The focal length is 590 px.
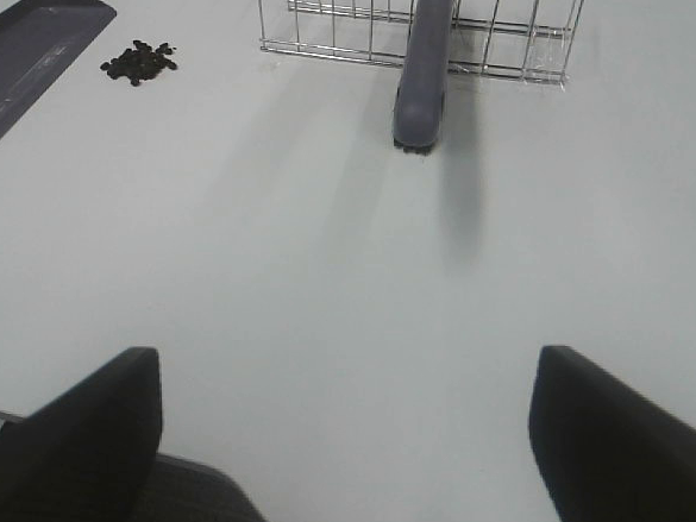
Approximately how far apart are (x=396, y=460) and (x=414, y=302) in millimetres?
106

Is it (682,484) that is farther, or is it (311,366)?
(311,366)

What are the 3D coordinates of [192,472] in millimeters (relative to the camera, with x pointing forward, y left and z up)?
(338, 86, -117)

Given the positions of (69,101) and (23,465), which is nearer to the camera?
(23,465)

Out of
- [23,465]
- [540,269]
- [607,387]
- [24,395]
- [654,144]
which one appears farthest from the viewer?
[654,144]

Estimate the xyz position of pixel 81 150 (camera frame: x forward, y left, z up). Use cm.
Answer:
(50.0, 22.4, 9.3)

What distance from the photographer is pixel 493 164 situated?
0.484m

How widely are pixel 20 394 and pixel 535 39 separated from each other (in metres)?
0.540

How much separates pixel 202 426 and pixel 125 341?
3.21 inches

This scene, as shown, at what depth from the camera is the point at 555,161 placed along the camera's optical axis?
1.593 ft

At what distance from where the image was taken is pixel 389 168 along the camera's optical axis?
0.483 m

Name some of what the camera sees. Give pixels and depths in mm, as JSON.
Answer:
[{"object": "brush handle", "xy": [424, 77], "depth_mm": 452}]

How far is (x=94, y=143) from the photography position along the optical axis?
505 millimetres

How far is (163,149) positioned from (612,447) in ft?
1.534

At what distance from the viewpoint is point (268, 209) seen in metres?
0.457

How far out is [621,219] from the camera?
0.445 m

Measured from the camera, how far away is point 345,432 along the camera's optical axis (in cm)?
35.1

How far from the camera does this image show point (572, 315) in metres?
0.396
